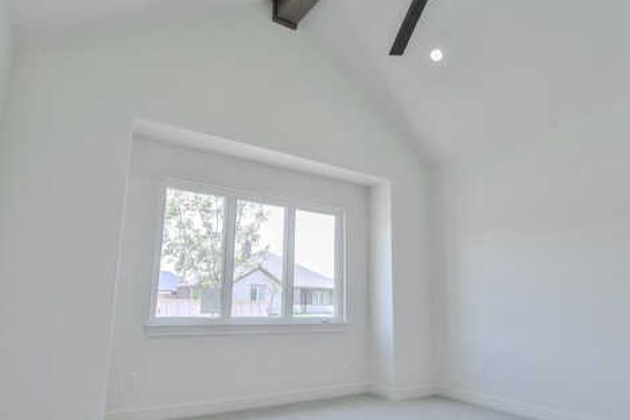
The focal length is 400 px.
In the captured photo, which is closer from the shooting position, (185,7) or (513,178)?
(185,7)

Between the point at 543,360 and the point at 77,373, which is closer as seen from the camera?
the point at 77,373

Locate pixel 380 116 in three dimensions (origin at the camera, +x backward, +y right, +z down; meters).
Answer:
(-5.04, 0.79, -1.14)

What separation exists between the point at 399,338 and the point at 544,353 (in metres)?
1.42

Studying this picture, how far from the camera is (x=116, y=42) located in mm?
3341

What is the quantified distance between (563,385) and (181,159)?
4.13 meters

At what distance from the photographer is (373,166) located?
190 inches

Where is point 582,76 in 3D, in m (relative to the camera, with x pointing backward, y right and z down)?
(-3.65, 2.32, -1.16)

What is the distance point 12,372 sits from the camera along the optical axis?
8.38 ft

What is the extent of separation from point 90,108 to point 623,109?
14.6ft

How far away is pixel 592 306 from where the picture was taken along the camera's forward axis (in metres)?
3.59

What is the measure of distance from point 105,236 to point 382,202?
316 cm

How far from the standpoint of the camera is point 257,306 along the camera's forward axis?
4.23 metres

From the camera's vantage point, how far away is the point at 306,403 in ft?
13.5

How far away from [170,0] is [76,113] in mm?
1193

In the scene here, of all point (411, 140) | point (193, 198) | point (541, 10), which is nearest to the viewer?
point (541, 10)

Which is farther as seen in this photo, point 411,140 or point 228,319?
point 411,140

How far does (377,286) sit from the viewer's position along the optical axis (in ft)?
16.0

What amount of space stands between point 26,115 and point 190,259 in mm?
1770

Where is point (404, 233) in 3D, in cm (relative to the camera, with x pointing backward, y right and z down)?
(-492, 107, 29)

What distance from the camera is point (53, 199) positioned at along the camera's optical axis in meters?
2.86

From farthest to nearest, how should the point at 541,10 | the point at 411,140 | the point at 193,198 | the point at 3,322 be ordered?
the point at 411,140, the point at 193,198, the point at 541,10, the point at 3,322

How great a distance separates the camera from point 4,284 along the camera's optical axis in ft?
8.59
